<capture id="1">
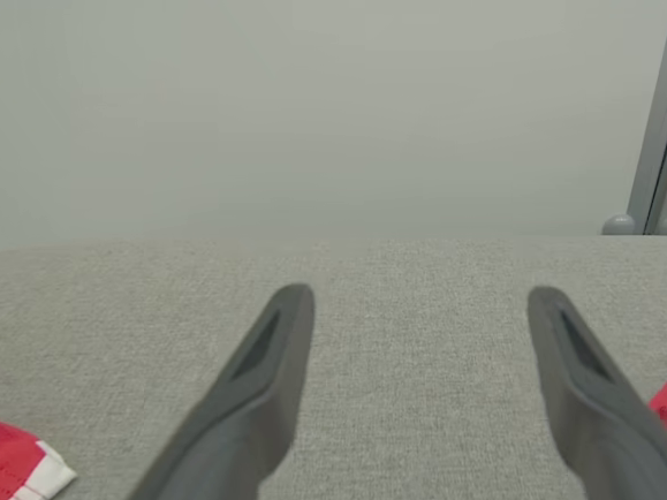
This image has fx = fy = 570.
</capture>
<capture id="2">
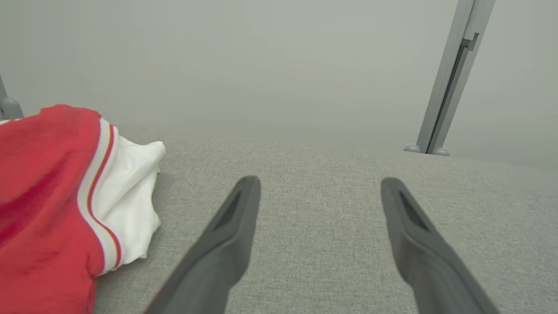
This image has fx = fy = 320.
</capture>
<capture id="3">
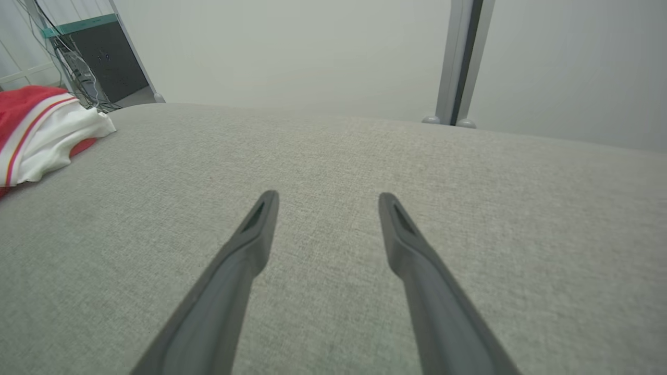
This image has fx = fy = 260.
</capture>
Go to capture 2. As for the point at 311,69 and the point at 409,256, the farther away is the point at 311,69.
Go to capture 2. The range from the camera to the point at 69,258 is 209 mm.
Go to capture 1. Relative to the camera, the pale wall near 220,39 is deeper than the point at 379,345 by 360 mm.
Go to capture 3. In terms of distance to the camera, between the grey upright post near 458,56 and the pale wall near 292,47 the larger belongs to the pale wall.
